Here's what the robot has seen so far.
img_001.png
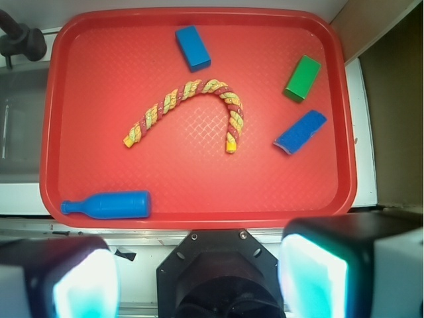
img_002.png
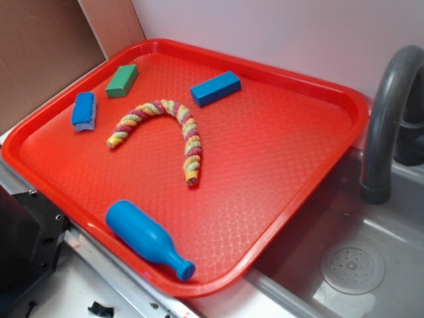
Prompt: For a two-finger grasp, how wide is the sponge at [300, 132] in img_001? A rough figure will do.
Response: around 28mm

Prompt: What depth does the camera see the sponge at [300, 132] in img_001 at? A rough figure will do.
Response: around 281mm

